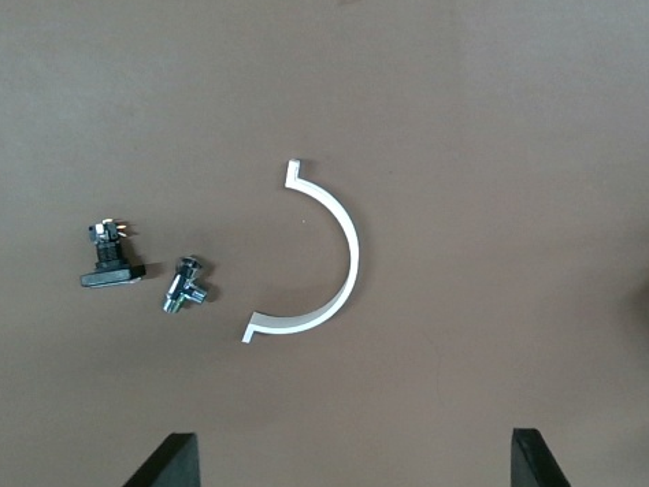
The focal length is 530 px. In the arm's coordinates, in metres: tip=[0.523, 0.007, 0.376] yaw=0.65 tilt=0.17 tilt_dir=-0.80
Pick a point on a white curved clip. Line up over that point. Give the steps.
White curved clip: pixel (270, 324)
Spot straight below the gripper: (372, 208)
Gap right in the image ≈ -0.108 m
Gap up in the image ≈ -0.116 m
Image right, in the arm's axes = (cos(yaw), sin(yaw)) = (cos(0.65), sin(0.65)) = (0.796, 0.605)
Image up, in the arm's axes = (-sin(yaw), cos(yaw)) = (-0.605, 0.796)
Move = gap right * image right + gap up * image up = -0.108 * (0.796, 0.605) + (-0.116) * (-0.605, 0.796) = (-0.016, -0.158) m
Target = tip + move = (0.523, 0.007) + (-0.016, -0.158) = (0.507, -0.151) m
Distance to move = sqrt((-0.016)^2 + (-0.158)^2) = 0.159 m
Lined up to begin with (within 0.02 m)? 0.159 >= 0.02, so no
